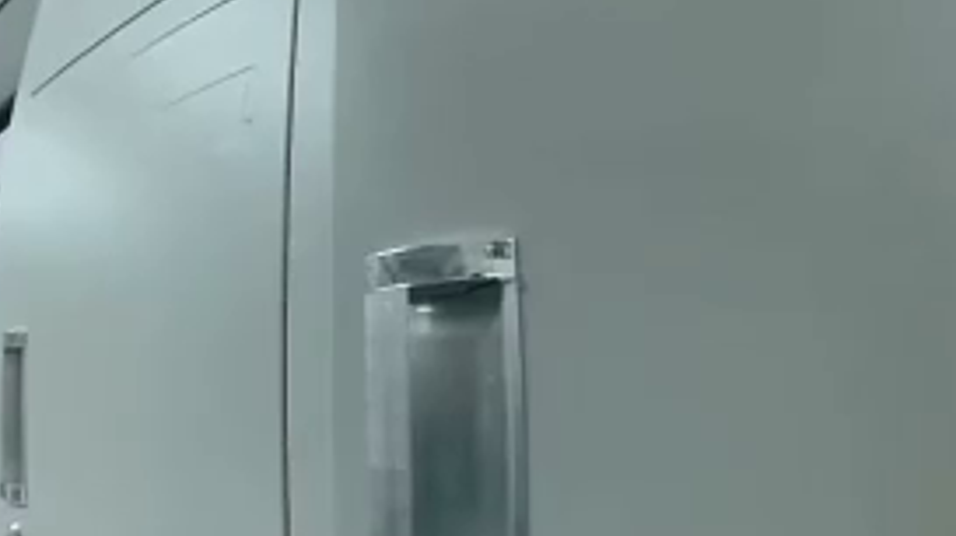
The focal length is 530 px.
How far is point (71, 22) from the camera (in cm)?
31.1
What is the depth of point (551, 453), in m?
0.126
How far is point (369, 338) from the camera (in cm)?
14.8
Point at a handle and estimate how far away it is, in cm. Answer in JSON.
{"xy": [446, 485], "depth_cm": 13.5}
